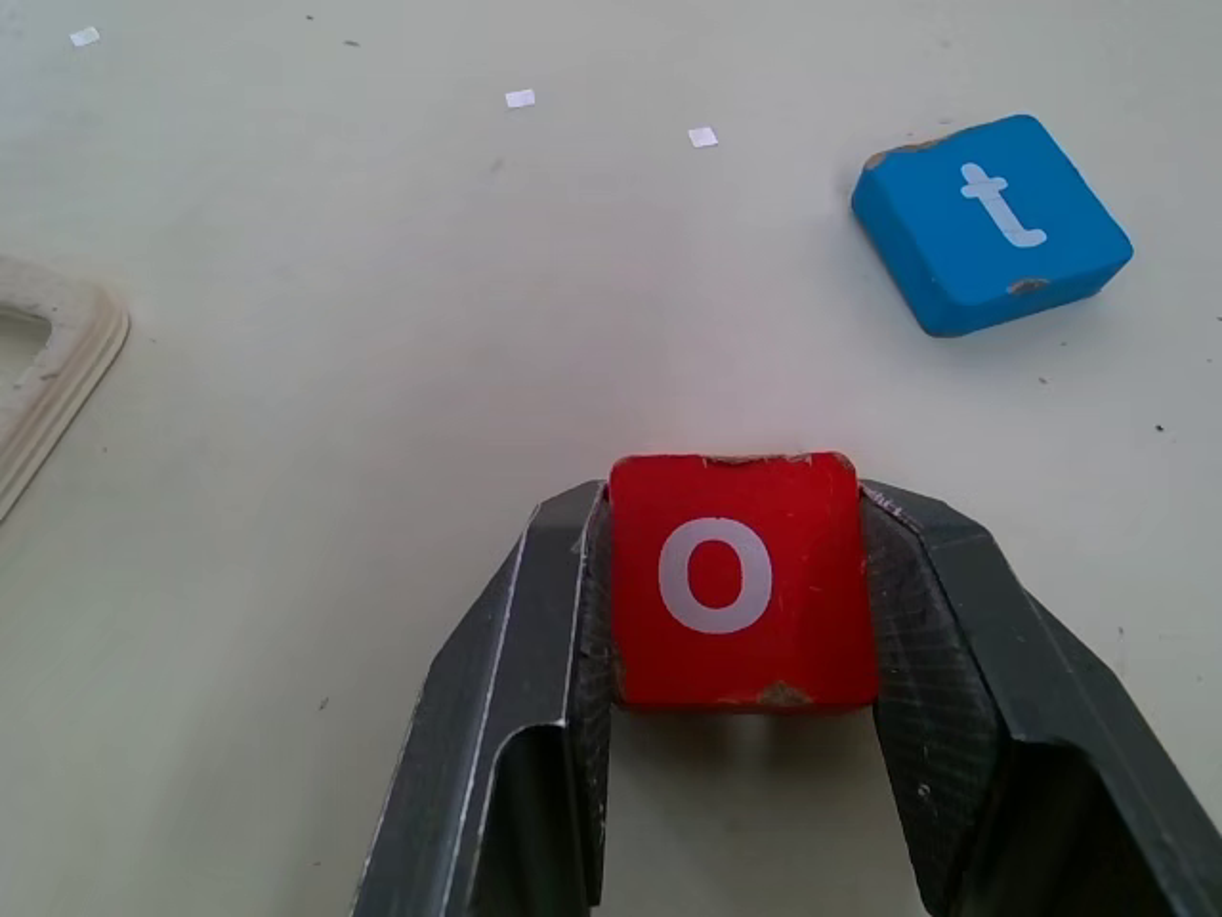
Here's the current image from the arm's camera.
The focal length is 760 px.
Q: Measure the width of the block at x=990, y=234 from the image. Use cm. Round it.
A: 3 cm
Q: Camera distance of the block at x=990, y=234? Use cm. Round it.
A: 11 cm
